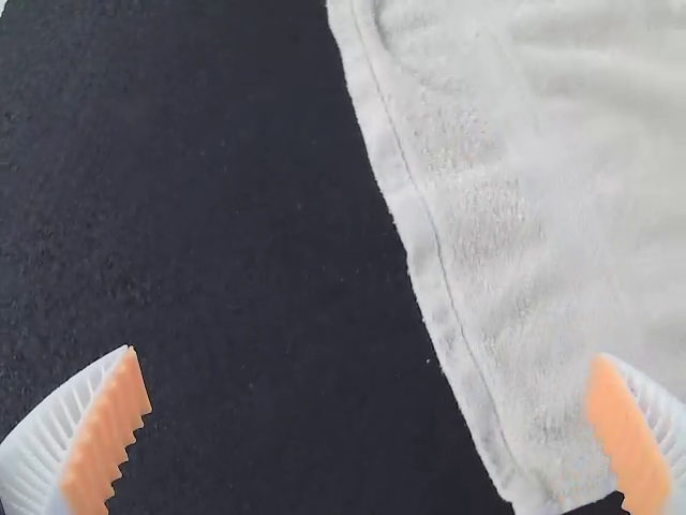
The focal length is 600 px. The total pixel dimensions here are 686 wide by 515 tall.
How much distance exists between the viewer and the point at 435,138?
258 millimetres

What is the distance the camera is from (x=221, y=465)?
0.700 ft

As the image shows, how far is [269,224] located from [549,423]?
14.1 centimetres

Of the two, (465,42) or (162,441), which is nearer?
(162,441)

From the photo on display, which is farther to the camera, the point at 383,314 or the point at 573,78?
the point at 573,78

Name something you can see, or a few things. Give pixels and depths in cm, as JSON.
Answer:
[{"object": "towel", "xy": [578, 214], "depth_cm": 25.0}]

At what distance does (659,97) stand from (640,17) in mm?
62

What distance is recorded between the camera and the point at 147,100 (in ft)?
0.855

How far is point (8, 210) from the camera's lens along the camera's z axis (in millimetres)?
241

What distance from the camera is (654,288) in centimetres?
24.0

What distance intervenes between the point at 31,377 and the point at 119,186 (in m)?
0.098

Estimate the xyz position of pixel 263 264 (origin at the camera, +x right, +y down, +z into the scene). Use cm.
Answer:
(-4.3, -0.1, 23.9)

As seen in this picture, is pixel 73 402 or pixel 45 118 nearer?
pixel 73 402

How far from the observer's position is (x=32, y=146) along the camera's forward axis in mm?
252

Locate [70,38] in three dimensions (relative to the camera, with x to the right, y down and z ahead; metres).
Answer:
(-0.172, -0.132, 0.273)

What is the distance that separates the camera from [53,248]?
23.6cm

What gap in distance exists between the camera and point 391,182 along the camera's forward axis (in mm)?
251

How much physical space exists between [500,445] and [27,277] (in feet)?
0.724
